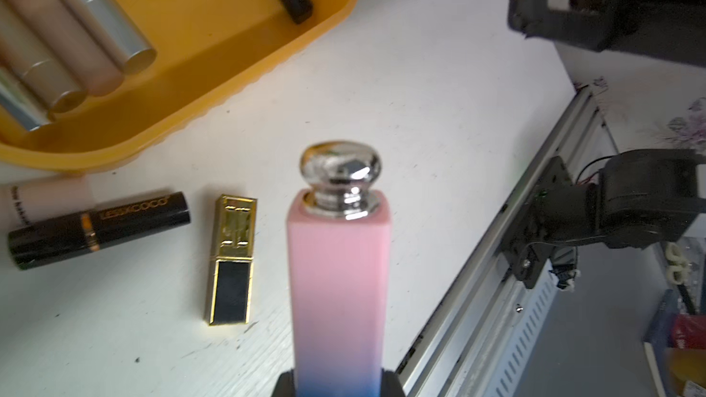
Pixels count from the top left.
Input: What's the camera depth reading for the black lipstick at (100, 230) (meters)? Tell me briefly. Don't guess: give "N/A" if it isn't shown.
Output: The estimated depth of the black lipstick at (100, 230) from the camera is 0.169 m.
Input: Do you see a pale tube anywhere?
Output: yes
